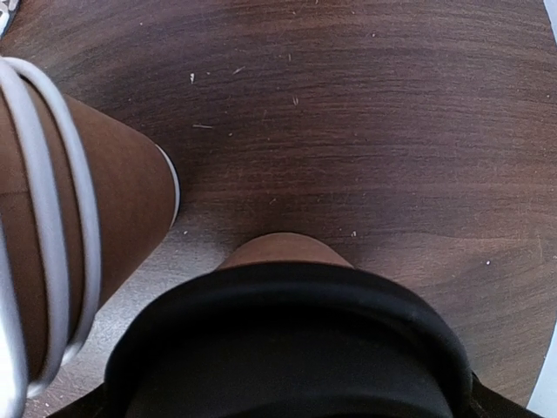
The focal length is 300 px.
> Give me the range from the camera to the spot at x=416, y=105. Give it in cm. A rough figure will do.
14
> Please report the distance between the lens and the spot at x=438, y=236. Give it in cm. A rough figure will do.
14
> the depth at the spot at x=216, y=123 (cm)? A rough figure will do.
14
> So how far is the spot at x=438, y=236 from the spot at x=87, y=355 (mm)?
235
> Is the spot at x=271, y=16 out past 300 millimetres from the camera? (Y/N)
N
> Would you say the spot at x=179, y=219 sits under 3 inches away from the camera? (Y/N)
N
